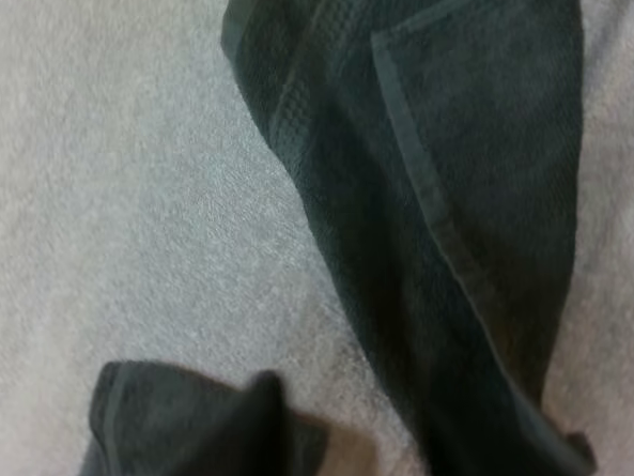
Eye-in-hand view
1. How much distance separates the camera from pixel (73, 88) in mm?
Roughly 440 millimetres
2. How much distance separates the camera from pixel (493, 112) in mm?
Roughly 291 millimetres
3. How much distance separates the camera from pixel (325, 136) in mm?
Roughly 318 millimetres
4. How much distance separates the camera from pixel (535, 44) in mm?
Roughly 283 millimetres
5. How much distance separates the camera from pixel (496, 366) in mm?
Roughly 296 millimetres
